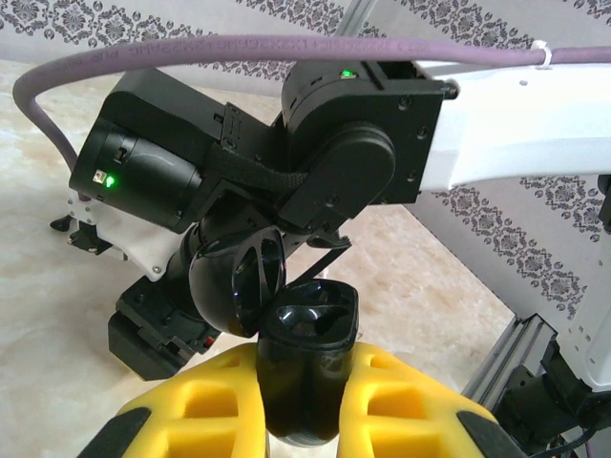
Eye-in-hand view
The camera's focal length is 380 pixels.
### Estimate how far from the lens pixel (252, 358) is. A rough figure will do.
8 cm

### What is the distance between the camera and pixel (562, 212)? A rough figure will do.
68 cm

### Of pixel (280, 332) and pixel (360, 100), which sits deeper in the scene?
pixel (360, 100)

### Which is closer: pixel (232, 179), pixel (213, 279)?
pixel (213, 279)

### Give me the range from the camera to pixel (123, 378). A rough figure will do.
30 cm

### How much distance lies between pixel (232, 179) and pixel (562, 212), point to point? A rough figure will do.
72 cm

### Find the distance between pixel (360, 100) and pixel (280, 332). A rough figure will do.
11 cm

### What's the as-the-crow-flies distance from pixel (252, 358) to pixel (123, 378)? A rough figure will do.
27 cm

